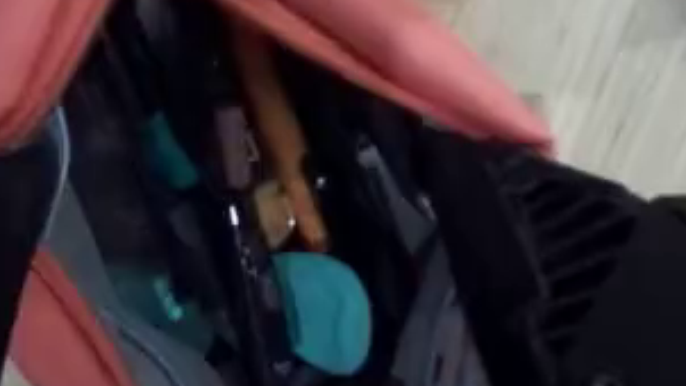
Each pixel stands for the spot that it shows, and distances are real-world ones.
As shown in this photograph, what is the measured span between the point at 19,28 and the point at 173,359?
0.383 ft

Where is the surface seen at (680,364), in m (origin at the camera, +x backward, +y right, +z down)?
(-0.117, 0.043, 0.022)

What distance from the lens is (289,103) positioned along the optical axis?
0.23 metres

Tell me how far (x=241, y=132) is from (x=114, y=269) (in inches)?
2.37

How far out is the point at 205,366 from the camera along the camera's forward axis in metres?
0.26

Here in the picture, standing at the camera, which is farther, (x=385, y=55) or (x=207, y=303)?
(x=207, y=303)

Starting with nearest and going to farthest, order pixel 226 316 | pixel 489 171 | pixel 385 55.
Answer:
1. pixel 489 171
2. pixel 385 55
3. pixel 226 316

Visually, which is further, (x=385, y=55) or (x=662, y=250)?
(x=385, y=55)

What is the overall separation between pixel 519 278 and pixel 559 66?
0.14m

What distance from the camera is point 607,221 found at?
0.14 metres

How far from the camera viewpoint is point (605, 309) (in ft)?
0.41

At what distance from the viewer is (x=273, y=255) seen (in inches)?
9.44

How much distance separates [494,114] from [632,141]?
107 mm

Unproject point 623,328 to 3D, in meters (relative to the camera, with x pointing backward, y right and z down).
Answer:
(-0.122, 0.038, 0.018)

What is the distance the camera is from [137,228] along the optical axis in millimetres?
244

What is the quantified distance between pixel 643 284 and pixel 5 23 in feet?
0.46

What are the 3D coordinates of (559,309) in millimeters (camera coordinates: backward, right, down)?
(-131, 31, 17)

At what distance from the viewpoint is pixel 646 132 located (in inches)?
10.70

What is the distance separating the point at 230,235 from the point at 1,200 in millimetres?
87

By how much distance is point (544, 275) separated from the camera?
0.449 feet

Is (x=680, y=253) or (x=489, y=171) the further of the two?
(x=489, y=171)

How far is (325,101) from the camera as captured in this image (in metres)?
0.23

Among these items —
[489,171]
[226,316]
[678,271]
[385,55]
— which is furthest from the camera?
[226,316]
